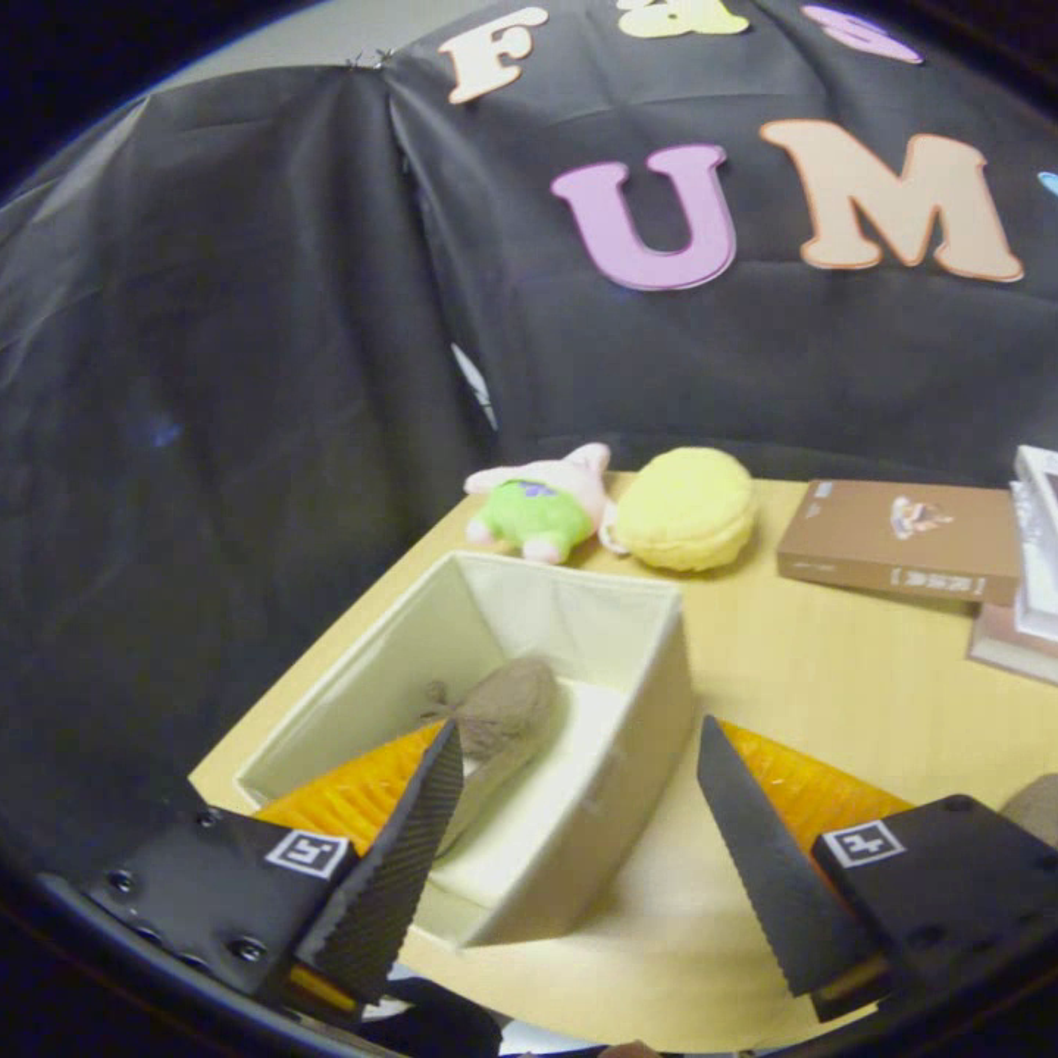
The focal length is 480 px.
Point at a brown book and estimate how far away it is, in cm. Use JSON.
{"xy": [883, 534], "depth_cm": 45.6}
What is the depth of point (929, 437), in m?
0.641
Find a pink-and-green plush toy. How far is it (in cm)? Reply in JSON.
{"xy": [544, 512], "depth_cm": 57.6}
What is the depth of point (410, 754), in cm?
11.8
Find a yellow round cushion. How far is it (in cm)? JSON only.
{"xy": [686, 504], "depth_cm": 51.4}
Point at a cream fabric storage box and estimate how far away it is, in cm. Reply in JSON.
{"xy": [491, 612], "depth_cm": 41.6}
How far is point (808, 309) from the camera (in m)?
0.620
